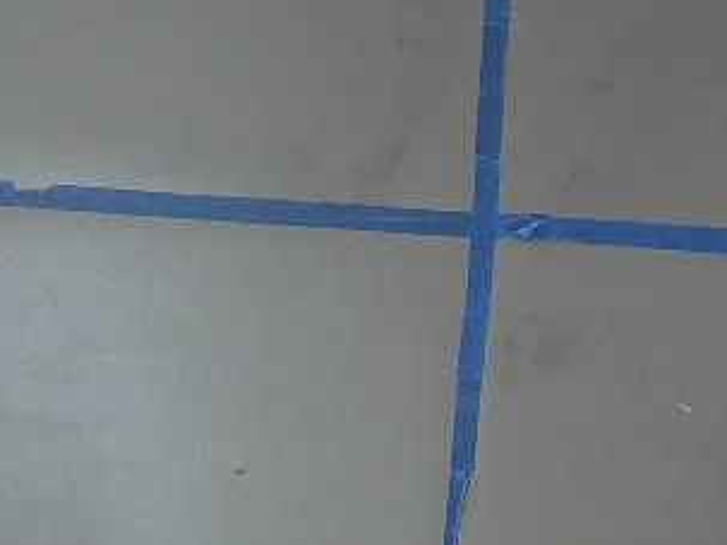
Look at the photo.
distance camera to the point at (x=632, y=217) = 44.0 centimeters
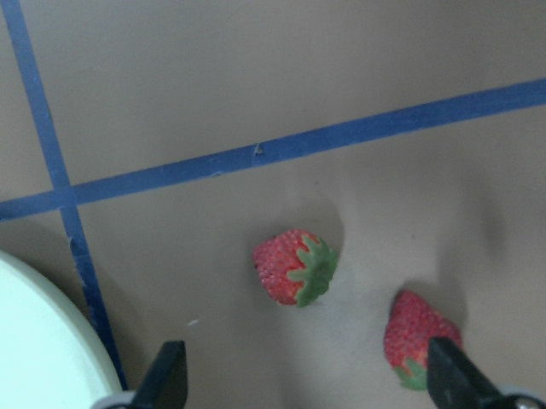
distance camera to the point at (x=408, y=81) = 16.0 centimeters
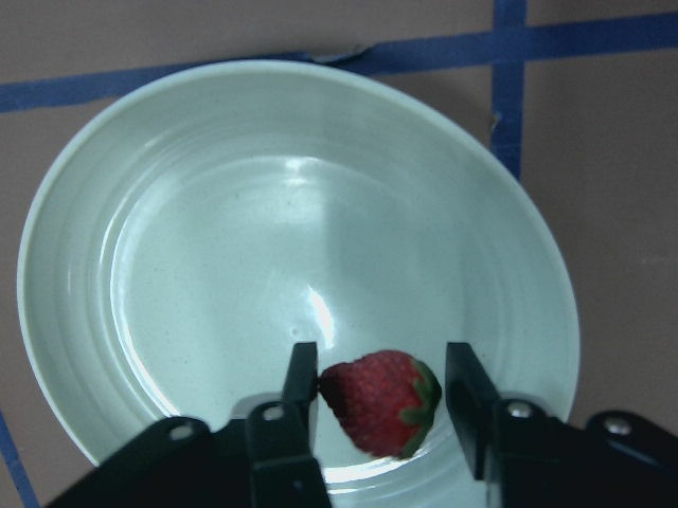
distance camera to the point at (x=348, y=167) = 16.4 centimeters
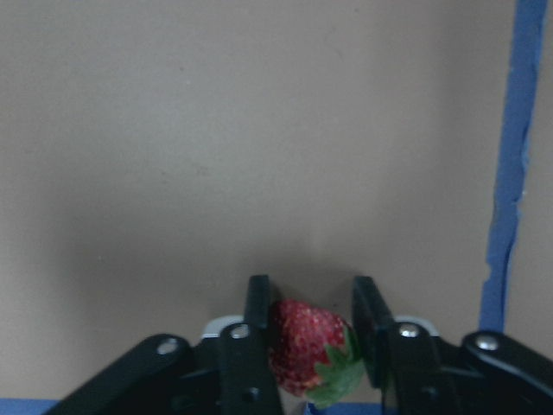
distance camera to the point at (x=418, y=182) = 14.2 centimeters
